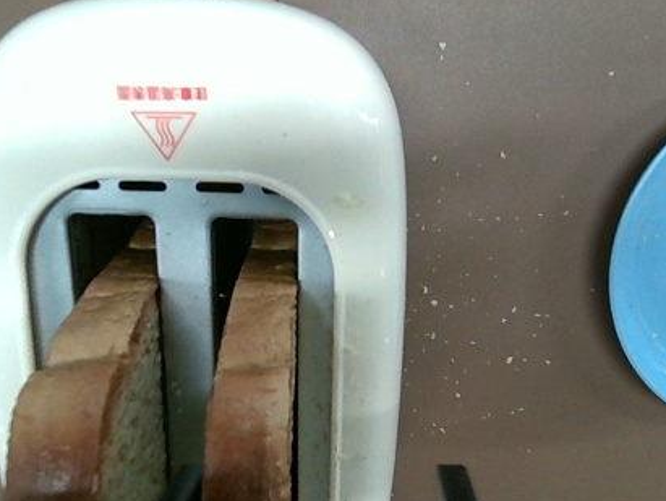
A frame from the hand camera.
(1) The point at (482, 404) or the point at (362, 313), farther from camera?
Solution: The point at (482, 404).
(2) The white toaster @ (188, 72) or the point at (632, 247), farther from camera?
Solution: The point at (632, 247).
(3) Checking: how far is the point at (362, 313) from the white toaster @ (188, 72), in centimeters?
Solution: Straight line: 8.2 centimetres.
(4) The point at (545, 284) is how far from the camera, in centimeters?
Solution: 34.7 centimetres, roughly.
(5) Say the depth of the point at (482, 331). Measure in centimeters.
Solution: Depth: 35.5 centimetres.
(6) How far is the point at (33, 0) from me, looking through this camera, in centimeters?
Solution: The point at (33, 0) sits about 31.8 centimetres away.
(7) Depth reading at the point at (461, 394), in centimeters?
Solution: About 36.5 centimetres from the camera.
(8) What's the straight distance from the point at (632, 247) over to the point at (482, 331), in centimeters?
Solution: Roughly 9.3 centimetres in a straight line.
